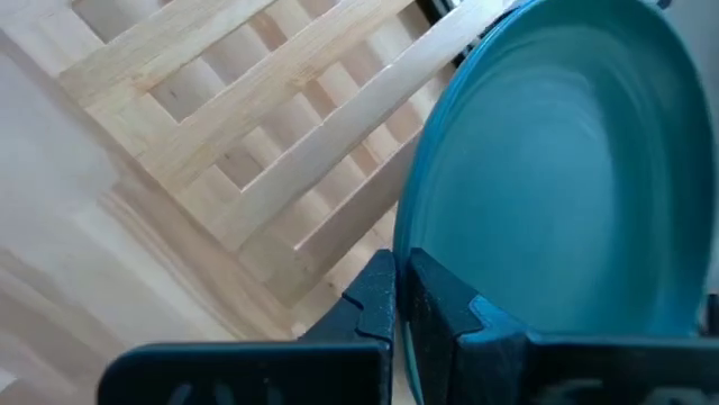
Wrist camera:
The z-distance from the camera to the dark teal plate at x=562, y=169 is 16 cm.
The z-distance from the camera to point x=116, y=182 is 24 cm.
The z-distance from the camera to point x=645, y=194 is 18 cm.
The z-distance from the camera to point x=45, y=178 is 23 cm.
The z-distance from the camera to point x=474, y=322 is 6 cm.
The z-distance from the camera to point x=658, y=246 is 19 cm.
